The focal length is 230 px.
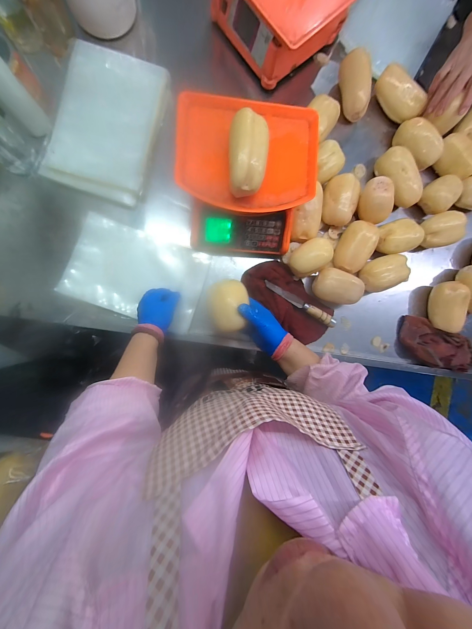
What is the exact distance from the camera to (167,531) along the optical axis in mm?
182

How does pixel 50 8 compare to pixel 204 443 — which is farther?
pixel 50 8

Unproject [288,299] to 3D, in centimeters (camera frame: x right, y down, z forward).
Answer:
(13.0, -3.8, 56.9)

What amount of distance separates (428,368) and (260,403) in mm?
575

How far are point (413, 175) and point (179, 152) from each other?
549 mm

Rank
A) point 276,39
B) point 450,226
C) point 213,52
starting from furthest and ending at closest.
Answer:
point 213,52, point 450,226, point 276,39

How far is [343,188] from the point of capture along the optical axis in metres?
0.535

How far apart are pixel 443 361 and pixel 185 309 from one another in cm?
67.3

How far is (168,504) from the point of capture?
0.201 m

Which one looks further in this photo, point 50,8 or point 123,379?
point 50,8

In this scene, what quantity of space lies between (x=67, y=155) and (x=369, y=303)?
0.812 metres

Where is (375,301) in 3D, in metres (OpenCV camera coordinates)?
(0.378, -0.035, 0.623)

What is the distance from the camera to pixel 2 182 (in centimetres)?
52.9

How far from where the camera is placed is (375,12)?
0.598 metres

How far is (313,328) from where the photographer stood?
58.6cm

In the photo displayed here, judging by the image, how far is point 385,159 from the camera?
22.42 inches

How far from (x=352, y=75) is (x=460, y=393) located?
1.720m

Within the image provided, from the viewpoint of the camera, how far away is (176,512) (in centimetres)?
19.3

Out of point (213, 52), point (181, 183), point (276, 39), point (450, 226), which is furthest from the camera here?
point (213, 52)

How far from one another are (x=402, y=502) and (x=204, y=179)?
0.532m

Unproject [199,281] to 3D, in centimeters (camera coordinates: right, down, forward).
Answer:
(-9.0, -8.0, 56.1)

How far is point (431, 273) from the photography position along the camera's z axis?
640 mm
